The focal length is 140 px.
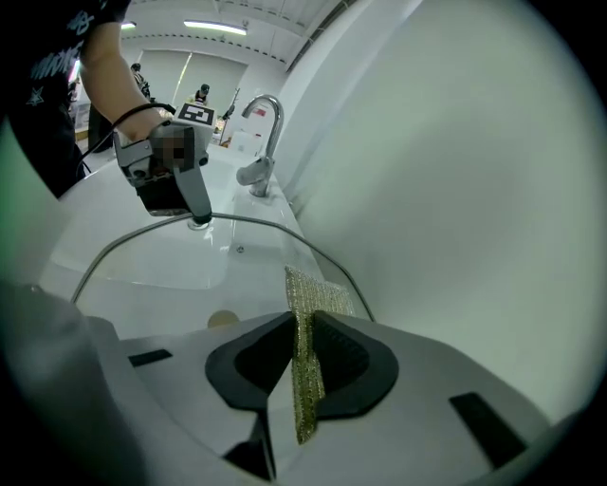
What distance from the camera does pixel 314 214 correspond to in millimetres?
467

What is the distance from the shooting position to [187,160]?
129 millimetres

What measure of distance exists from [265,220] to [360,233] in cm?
20.9

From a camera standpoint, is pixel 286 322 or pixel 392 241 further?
pixel 392 241

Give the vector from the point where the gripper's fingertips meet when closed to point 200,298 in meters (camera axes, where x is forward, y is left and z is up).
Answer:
(0.035, 0.117, -0.015)

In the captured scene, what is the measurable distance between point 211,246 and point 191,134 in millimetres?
287

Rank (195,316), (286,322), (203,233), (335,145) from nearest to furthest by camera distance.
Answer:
(286,322)
(195,316)
(203,233)
(335,145)

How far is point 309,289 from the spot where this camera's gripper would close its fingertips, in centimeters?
2.6

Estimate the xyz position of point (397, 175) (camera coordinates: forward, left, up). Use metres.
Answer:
(0.245, -0.188, 0.134)

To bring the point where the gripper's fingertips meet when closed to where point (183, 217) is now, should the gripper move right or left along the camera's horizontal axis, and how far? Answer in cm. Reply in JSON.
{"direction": "left", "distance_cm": 14.8}

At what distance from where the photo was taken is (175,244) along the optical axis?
299mm

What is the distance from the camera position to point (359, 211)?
31.8 cm

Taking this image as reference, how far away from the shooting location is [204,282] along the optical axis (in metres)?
0.261

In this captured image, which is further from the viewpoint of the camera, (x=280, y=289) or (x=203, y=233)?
(x=203, y=233)

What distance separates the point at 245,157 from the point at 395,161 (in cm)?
70.4

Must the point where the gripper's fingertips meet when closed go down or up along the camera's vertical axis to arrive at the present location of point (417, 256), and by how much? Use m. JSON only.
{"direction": "up", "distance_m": 0.027}

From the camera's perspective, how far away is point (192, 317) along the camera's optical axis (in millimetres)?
121

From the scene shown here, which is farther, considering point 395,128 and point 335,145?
point 335,145

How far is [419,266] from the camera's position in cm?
19.4

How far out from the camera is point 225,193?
1.723ft

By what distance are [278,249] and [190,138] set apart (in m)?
0.209

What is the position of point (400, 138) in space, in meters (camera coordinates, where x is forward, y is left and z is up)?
(0.239, -0.211, 0.227)

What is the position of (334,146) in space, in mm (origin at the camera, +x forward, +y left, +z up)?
(437, -101, 327)

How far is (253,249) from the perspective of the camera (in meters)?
0.233

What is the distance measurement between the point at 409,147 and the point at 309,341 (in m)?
0.365

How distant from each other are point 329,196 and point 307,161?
256 millimetres

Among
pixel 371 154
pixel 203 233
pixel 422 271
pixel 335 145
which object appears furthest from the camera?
pixel 335 145
